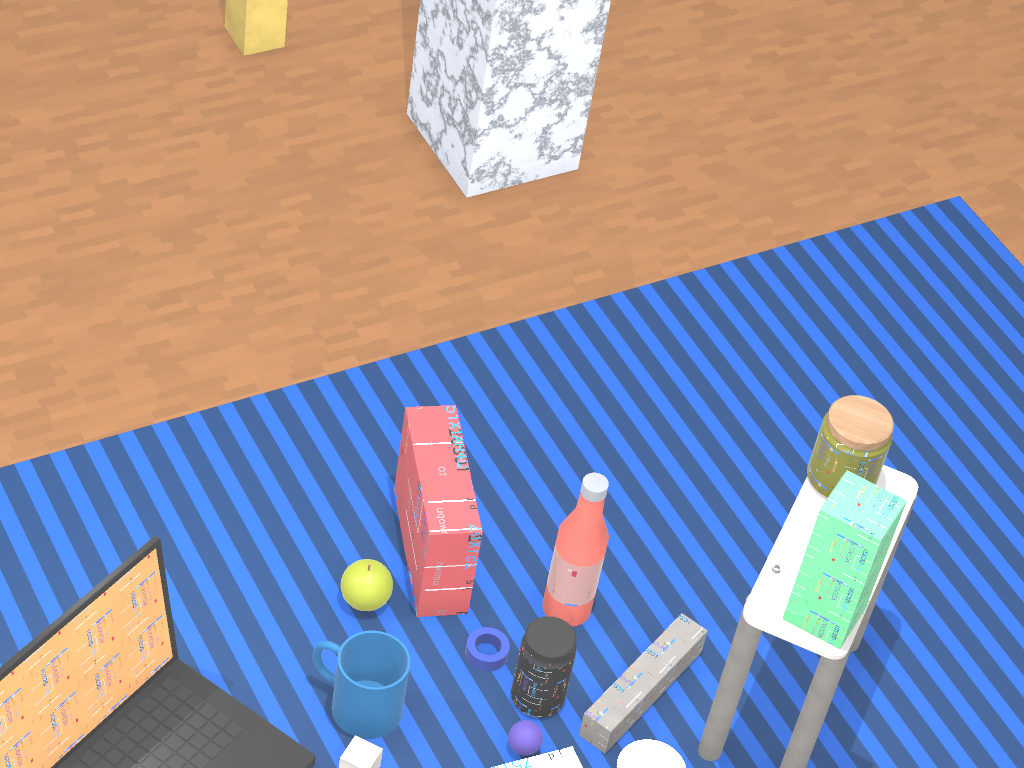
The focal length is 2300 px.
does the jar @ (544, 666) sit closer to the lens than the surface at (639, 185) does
Yep.
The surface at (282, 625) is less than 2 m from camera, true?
Nope.
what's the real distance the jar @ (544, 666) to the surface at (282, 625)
0.3 m.
